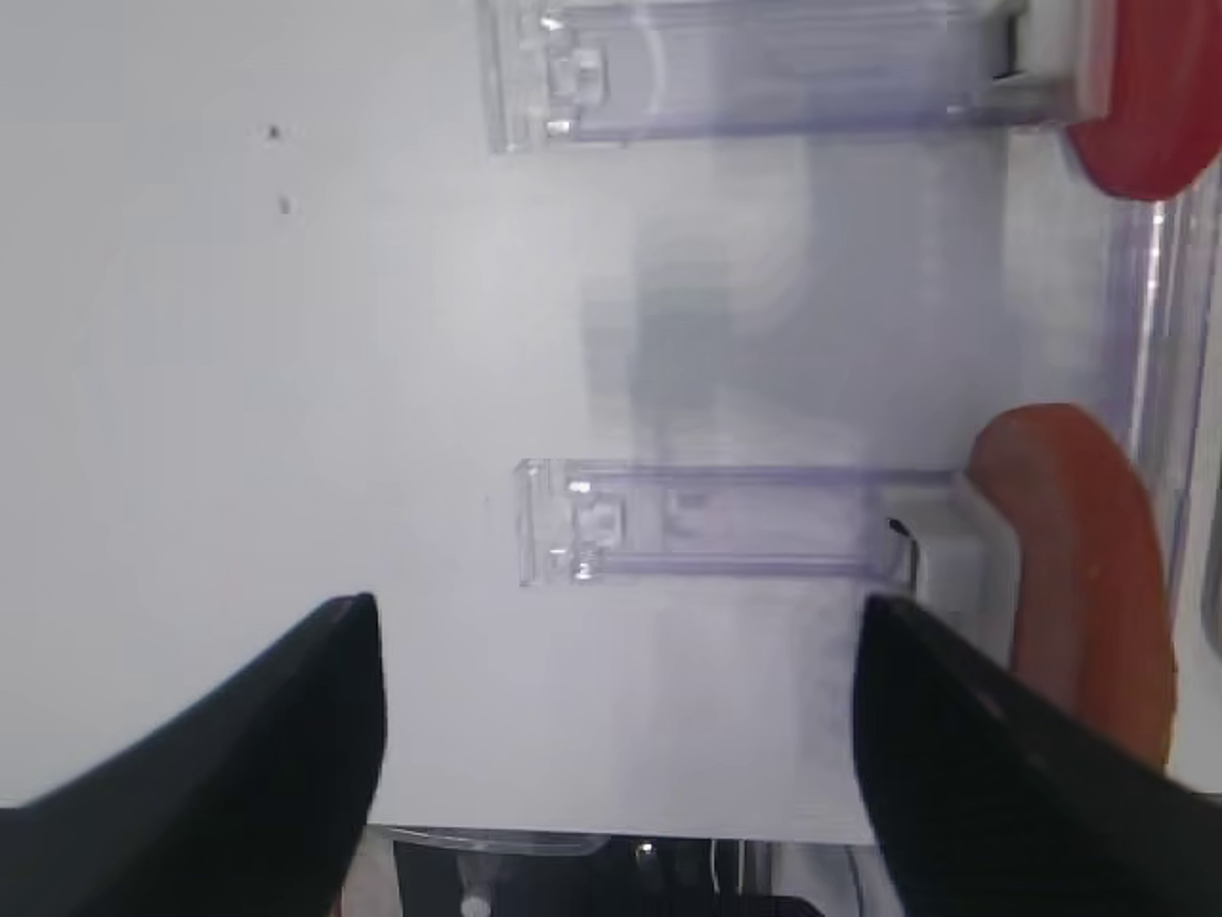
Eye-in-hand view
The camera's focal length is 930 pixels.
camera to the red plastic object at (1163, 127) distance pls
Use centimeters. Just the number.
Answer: 18.7
